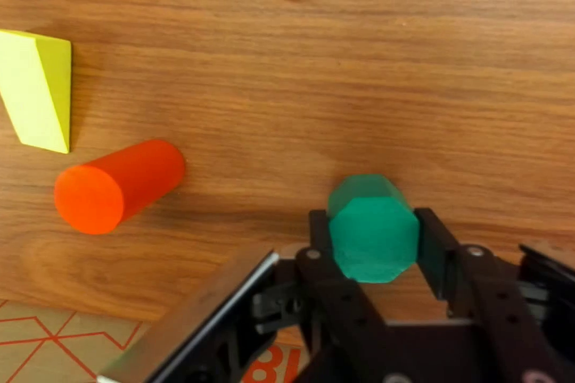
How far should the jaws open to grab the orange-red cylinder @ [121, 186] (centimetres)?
Probably around 3.0 cm.
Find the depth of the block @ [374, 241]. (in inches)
Its depth is about 6.4 in.
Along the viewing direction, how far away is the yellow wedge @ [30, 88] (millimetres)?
Approximately 203 mm.
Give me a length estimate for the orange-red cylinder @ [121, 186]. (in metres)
close to 0.070 m
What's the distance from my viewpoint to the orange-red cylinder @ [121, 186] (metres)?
Estimated at 0.164 m.
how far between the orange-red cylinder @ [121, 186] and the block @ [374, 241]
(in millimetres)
About 108 mm, straight-line.
